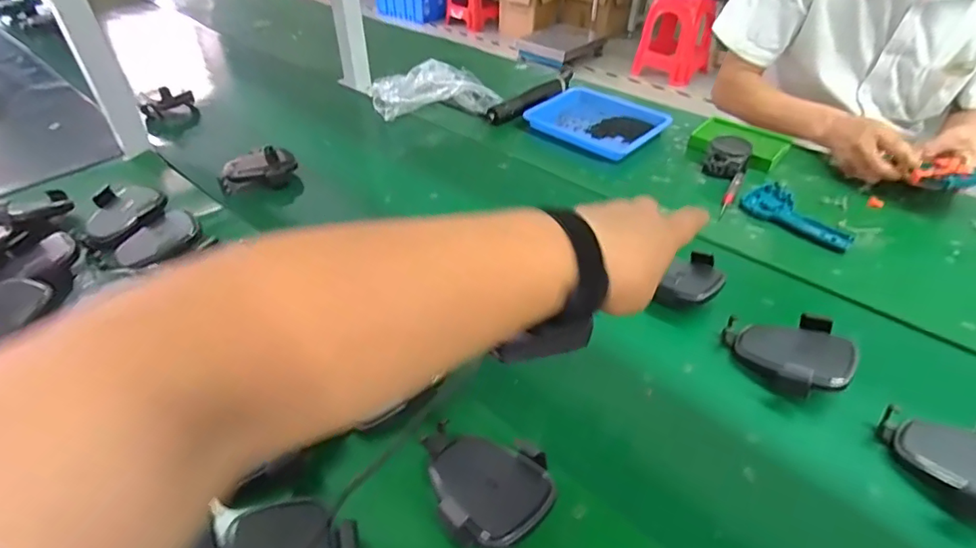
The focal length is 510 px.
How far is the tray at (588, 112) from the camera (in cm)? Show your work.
Edges: (522, 116), (671, 121)
True span parallel to the image plane ~ 27.0 cm
Span in pixels = sqrt((671 - 522)**2 + (121 - 116)**2) = 149 px
Depth = focal length * true span / span in pixels = 510 * 27.0 / 149 = 92.4 cm
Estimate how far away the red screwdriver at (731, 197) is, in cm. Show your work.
Edges: (741, 171), (720, 217)
True span parallel to the image plane ~ 7.4 cm
Span in pixels = sqrt((741 - 720)**2 + (217 - 171)**2) = 51 px
Depth = focal length * true span / span in pixels = 510 * 7.4 / 51 = 74.0 cm
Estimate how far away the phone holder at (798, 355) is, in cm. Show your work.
Edges: (731, 354), (856, 348)
True span parallel to the image plane ~ 12.5 cm
Span in pixels = sqrt((856 - 731)**2 + (354 - 348)**2) = 125 px
Depth = focal length * true span / span in pixels = 510 * 12.5 / 125 = 51.0 cm
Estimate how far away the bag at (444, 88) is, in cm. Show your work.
Edges: (373, 106), (501, 97)
True span parallel to the image plane ~ 25.0 cm
Span in pixels = sqrt((501 - 373)**2 + (106 - 97)**2) = 128 px
Depth = focal length * true span / span in pixels = 510 * 25.0 / 128 = 99.6 cm
